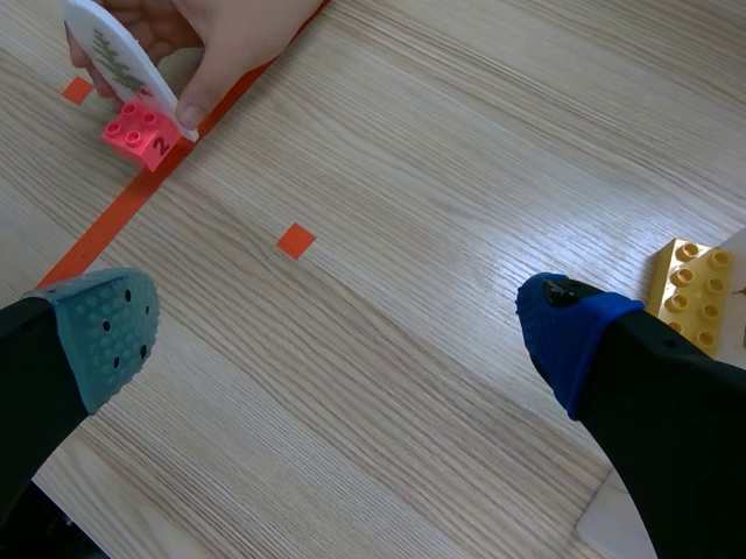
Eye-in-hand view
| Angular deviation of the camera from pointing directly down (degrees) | 16° |
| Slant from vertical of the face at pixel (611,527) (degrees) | 1° |
